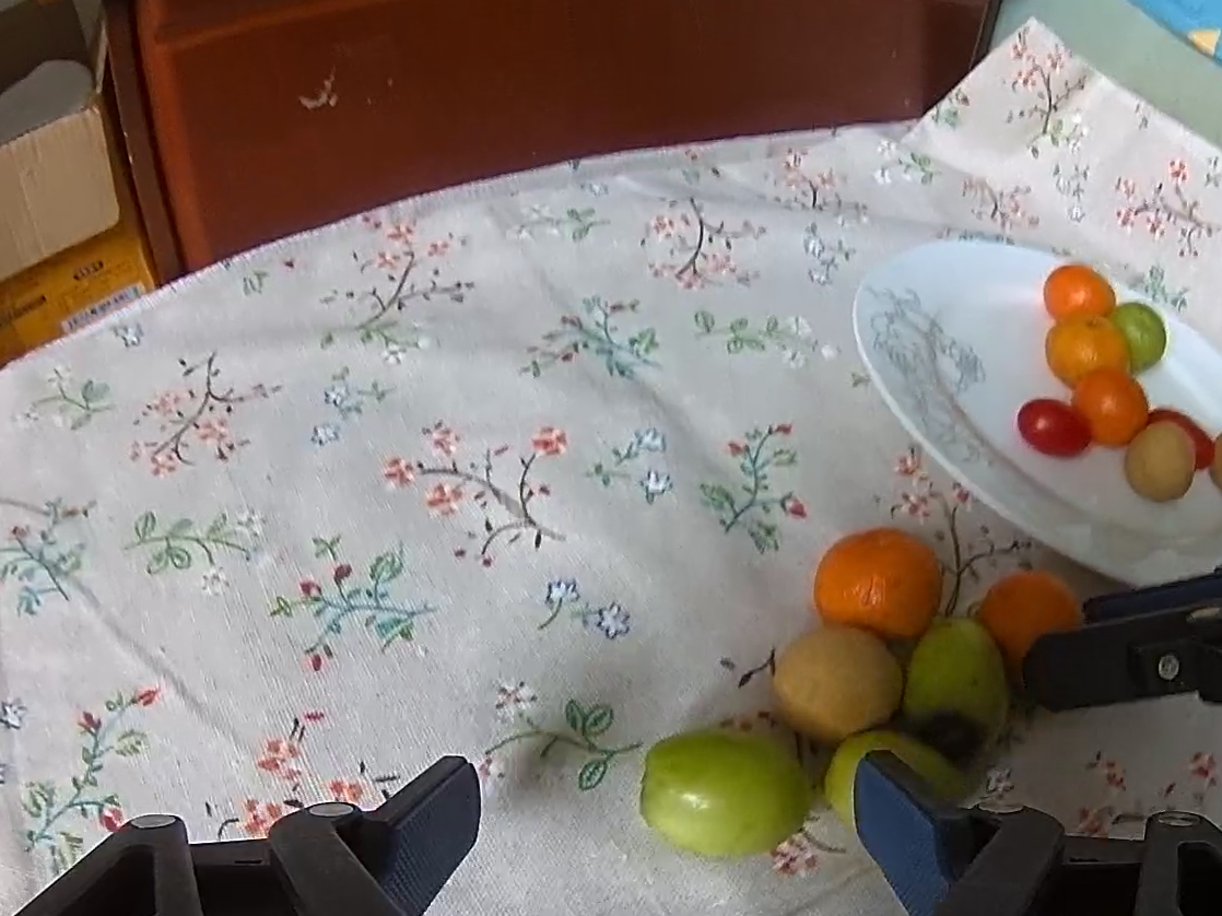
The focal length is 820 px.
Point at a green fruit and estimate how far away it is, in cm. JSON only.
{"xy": [716, 791], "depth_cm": 15.9}
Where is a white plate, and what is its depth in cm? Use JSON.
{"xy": [953, 323], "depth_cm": 30.3}
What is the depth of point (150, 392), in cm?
23.9
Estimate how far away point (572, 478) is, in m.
0.231
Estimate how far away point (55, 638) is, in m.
0.178
